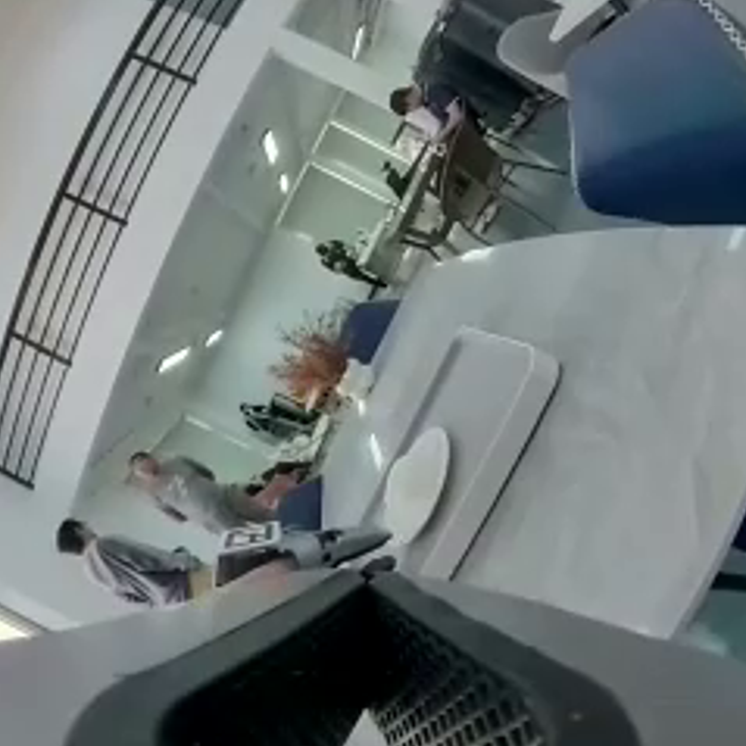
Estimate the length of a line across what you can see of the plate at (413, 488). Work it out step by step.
Real size ≈ 13.7 cm
Edge pixels: (404, 540), (425, 433)
Size in pixels = √((425 - 404)² + (540 - 433)²) = 109 px
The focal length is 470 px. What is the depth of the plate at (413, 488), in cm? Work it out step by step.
Distance = focal length · real size / size in pixels = 470 · 13.7 / 109 = 59.1 cm
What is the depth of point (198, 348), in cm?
545.7
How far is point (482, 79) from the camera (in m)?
3.10
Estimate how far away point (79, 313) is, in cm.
402.2
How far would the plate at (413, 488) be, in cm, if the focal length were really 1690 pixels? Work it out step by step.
Distance = focal length · real size / size in pixels = 1690 · 13.7 / 109 = 212.4 cm
